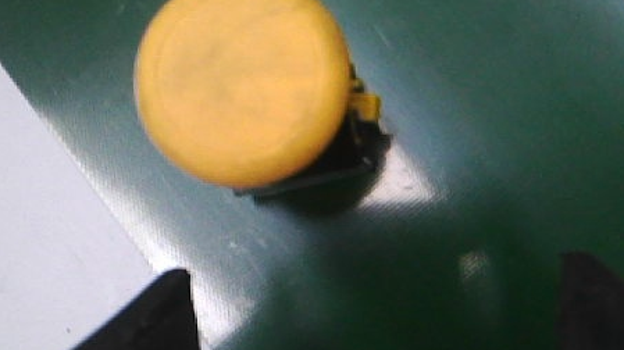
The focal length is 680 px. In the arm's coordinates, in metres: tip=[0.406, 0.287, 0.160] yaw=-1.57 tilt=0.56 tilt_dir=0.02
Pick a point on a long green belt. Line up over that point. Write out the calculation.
Long green belt: at (382, 318)
Spot straight below the gripper: (392, 298)
Gap right in the image ≈ -0.002 m
Gap up in the image ≈ -0.005 m
Image right, in the arm's axes = (cos(yaw), sin(yaw)) = (cos(-1.57), sin(-1.57)) = (0.001, -1.000)
Image up, in the arm's axes = (-sin(yaw), cos(yaw)) = (1.000, 0.001)
Move = gap right · image right + gap up · image up = -0.002 · (0.001, -1.000) + (-0.005) · (1.000, 0.001) = (-0.005, 0.002) m
Goal = tip + move = (0.406, 0.287) + (-0.005, 0.002) = (0.401, 0.289) m
Length of the move = √((-0.005)² + 0.002²) = 0.005 m
Lined up before moving (within 0.02 m)? 0.005 < 0.02, so yes
